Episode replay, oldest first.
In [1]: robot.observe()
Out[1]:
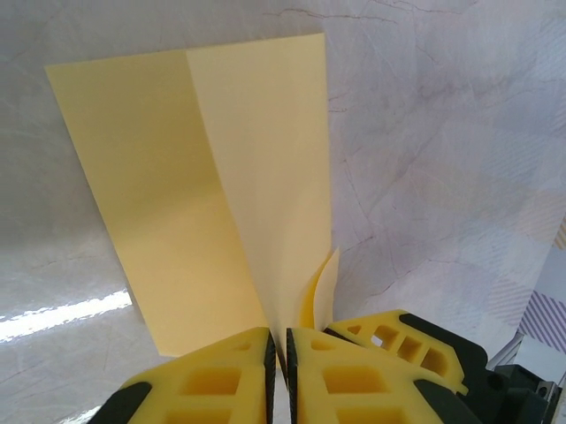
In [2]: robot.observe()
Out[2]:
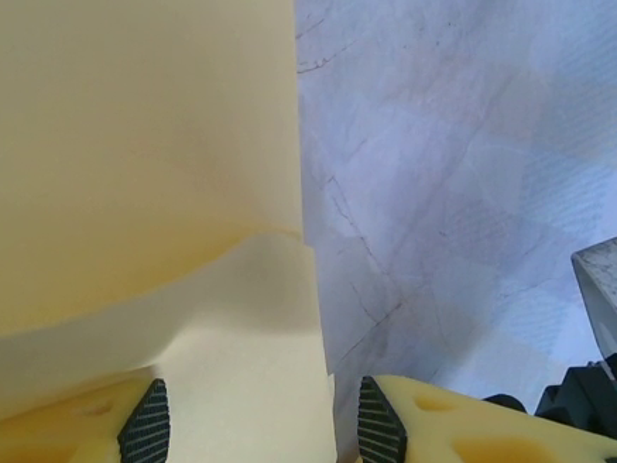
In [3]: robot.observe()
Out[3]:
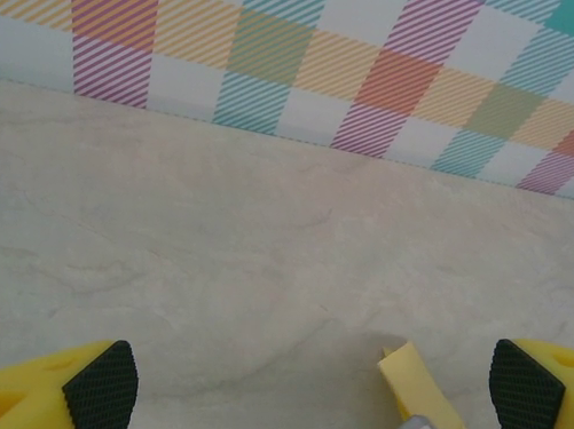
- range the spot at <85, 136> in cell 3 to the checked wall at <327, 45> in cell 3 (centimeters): 30.5
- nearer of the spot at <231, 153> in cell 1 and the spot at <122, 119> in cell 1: spot at <122, 119> in cell 1
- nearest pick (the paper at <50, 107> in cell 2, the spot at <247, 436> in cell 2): paper at <50, 107> in cell 2
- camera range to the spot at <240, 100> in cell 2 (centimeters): 8.2
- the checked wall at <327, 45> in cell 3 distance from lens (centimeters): 53.3
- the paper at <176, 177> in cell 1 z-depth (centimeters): 11.2
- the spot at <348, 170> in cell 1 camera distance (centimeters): 16.8
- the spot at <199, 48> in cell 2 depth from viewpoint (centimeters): 7.3
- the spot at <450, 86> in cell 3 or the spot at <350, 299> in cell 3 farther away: spot at <450, 86> in cell 3
